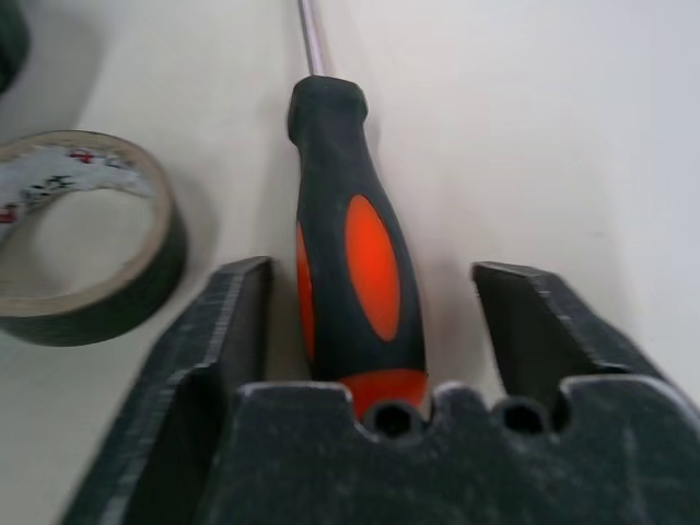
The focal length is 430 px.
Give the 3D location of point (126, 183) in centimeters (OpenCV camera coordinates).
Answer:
(-5.6, -2.0, 11.1)

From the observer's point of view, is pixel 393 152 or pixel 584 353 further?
pixel 393 152

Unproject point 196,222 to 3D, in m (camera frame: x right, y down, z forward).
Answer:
(-0.039, -0.010, 0.113)

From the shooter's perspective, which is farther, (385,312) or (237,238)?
(237,238)

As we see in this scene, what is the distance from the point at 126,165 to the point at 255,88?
0.049 metres

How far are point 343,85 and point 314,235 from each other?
0.047 m

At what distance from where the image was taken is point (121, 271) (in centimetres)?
8.5

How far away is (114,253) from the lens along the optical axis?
10.7cm

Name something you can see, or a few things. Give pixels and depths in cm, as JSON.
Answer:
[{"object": "orange-and-black screwdriver", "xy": [356, 273], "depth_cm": 8.9}]

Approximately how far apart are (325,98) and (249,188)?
31 millimetres

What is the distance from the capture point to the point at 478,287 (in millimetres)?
103

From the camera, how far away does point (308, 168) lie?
10.2cm

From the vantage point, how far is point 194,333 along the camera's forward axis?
2.64 inches

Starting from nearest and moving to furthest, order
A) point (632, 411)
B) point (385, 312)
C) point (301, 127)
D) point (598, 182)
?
1. point (632, 411)
2. point (385, 312)
3. point (301, 127)
4. point (598, 182)

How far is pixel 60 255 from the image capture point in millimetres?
106

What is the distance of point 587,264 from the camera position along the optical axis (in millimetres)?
119

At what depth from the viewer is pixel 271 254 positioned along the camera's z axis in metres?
0.112

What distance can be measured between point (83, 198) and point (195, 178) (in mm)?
29
